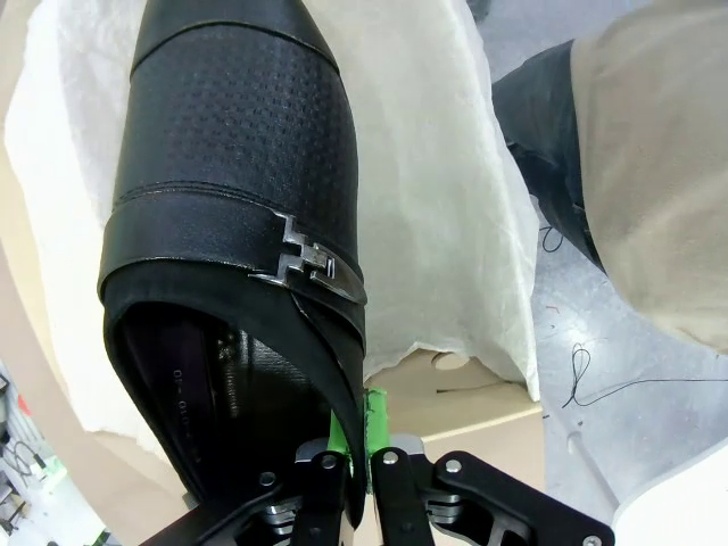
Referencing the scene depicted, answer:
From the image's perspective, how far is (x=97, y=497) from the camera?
1.409 feet

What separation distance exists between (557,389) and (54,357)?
141.2 cm

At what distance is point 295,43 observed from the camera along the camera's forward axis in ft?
0.404

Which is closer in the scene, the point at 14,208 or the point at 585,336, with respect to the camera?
the point at 14,208

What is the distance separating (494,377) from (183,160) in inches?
8.60

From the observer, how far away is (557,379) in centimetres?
128.7

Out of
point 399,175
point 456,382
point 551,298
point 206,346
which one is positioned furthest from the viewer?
point 551,298

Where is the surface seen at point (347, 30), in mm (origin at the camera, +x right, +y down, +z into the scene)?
(-8, -129, 181)

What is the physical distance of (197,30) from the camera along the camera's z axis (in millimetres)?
114

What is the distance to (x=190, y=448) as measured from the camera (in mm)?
116

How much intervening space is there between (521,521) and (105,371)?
1.124 feet

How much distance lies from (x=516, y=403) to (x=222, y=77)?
21.1 cm

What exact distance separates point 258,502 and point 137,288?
2.29 inches

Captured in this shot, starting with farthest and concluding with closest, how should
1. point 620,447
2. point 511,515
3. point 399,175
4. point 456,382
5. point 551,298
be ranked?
1. point 620,447
2. point 551,298
3. point 456,382
4. point 399,175
5. point 511,515

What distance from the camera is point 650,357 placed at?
4.116 feet

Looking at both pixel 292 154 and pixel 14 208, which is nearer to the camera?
pixel 292 154

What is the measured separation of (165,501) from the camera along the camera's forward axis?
412 millimetres

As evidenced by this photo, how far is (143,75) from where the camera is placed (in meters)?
0.116

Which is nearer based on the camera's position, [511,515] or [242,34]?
[511,515]

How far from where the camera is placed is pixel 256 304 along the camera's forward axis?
0.313ft

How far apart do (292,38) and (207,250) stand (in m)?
0.083

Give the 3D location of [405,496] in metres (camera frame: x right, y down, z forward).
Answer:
(0.010, 0.048, 0.086)

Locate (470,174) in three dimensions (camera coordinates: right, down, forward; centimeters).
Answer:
(5.1, -5.4, 19.0)
